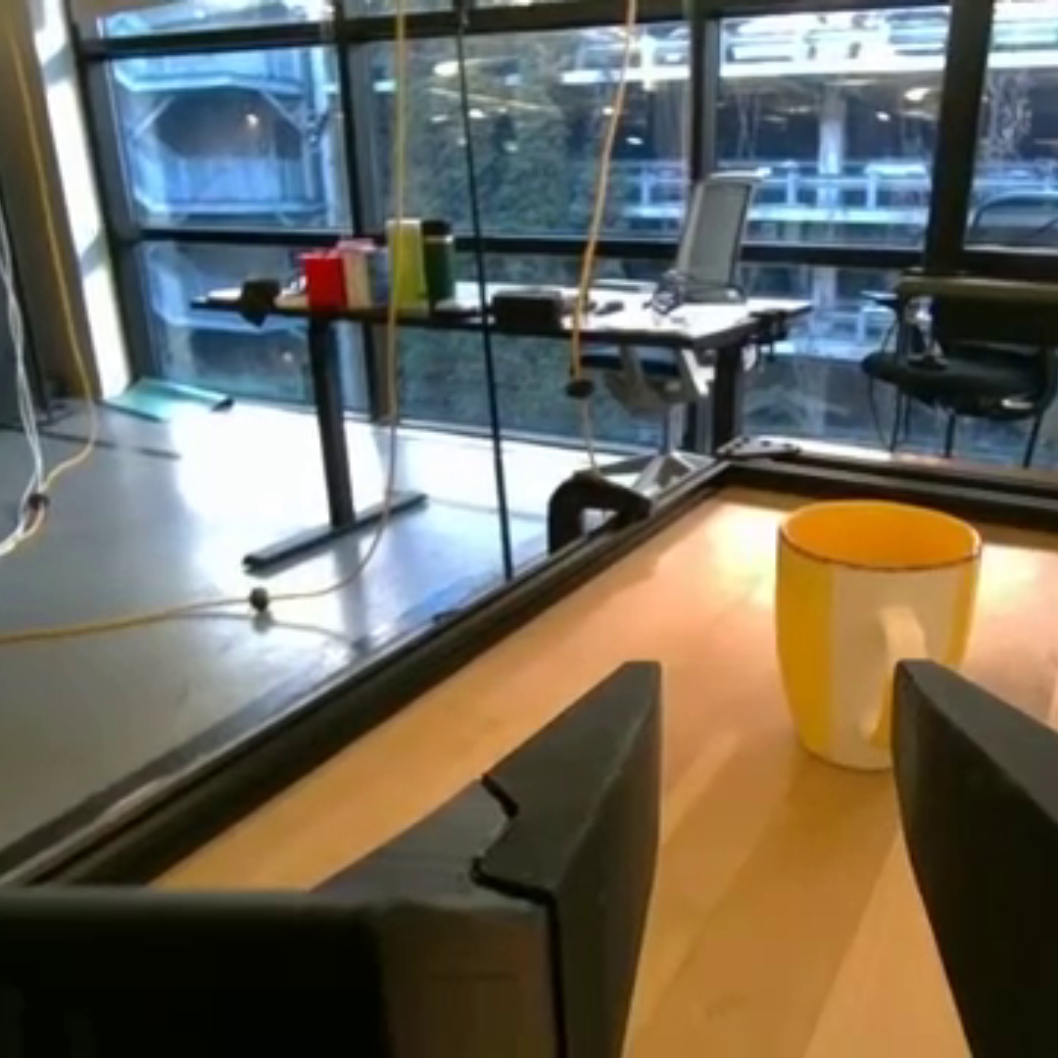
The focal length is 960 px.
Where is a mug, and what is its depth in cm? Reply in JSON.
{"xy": [850, 577], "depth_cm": 37.8}
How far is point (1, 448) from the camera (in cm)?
398.3
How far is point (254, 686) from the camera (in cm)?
221.4
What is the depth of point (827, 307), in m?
3.156
